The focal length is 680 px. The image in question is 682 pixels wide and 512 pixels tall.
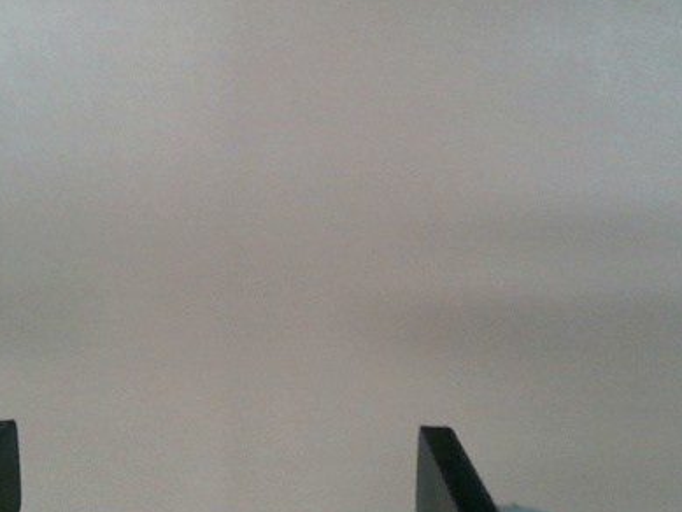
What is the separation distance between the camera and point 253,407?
1.968 feet

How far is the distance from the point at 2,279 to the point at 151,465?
0.211 m

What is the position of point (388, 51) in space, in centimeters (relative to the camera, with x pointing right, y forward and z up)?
(3.8, 53.8, 16.4)

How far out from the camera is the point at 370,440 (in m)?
0.611

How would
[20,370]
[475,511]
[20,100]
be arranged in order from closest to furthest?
[475,511] < [20,100] < [20,370]

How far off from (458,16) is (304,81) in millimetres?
132

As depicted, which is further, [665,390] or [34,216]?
[665,390]

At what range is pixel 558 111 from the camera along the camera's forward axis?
0.555 metres

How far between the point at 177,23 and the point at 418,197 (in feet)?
0.793

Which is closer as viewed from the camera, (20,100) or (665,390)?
(20,100)

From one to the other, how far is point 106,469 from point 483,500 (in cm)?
55.7

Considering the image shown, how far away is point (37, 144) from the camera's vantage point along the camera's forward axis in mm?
541

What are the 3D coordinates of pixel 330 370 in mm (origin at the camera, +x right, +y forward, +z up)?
(-10, 595, -97)

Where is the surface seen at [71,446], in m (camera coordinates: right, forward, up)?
(-0.242, 0.601, -0.170)

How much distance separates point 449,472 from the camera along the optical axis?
13.1 centimetres

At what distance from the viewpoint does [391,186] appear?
1.844 feet

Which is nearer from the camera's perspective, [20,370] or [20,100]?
[20,100]

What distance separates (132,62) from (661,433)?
1.787ft

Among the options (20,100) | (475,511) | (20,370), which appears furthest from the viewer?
(20,370)

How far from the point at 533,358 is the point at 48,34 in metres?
0.487

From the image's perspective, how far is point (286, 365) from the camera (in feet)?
1.943

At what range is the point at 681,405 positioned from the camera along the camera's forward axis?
61.4cm

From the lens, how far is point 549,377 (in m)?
0.604
